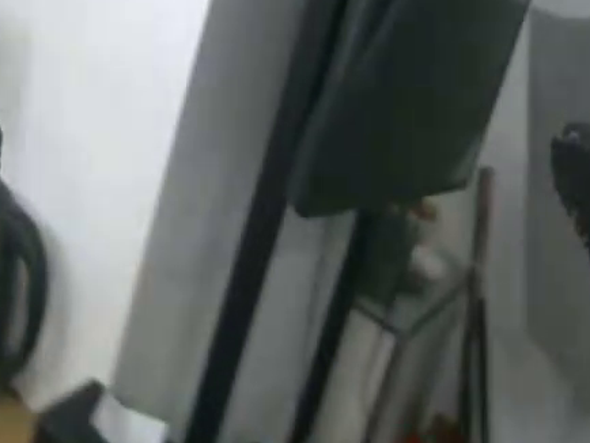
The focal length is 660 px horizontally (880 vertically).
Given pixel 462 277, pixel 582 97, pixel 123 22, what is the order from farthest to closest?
pixel 462 277 → pixel 582 97 → pixel 123 22

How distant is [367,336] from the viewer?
6.149 ft

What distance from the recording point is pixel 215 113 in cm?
89.9

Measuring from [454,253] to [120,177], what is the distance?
209.2 cm

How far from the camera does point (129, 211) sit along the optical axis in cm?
88.1

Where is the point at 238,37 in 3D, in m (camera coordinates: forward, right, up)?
(0.883, -0.079, 0.189)

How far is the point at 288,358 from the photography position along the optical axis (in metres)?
1.396

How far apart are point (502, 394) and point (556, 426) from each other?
9.27 inches

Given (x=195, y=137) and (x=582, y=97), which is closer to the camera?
(x=195, y=137)

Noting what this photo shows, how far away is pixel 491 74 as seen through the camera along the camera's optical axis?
51.76 inches

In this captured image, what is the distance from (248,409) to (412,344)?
3.240ft

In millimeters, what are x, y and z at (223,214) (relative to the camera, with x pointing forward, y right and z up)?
(1003, -112, 10)

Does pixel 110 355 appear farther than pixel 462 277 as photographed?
No

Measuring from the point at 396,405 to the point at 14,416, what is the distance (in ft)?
4.943

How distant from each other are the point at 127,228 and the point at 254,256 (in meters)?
0.181

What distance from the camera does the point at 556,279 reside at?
5.819 ft

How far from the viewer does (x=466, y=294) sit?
283.5 cm

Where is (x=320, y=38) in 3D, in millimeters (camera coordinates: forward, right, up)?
(881, 31, 185)

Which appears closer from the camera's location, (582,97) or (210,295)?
(210,295)

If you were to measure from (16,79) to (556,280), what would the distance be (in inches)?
54.48

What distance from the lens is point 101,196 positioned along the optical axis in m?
0.899

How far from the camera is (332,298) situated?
1489mm

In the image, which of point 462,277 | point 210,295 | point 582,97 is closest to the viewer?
point 210,295
